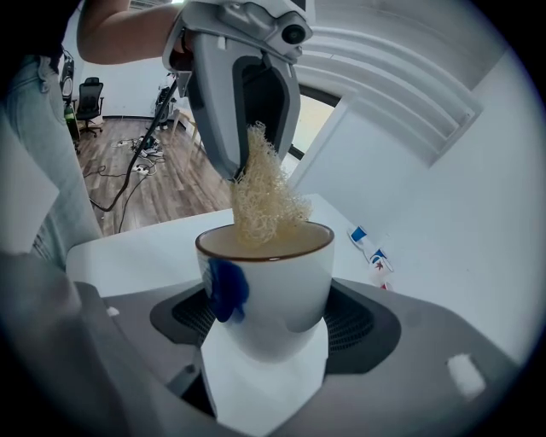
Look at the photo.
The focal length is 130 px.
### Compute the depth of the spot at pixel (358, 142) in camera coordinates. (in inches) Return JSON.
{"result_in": 39.2}

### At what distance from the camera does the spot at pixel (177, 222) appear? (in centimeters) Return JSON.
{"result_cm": 23.6}

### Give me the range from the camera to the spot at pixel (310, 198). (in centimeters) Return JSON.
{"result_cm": 82.9}

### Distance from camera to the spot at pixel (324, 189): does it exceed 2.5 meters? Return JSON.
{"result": false}

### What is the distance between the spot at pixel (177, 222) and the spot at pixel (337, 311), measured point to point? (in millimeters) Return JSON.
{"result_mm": 301}

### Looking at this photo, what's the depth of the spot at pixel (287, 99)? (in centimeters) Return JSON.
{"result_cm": 8.4}

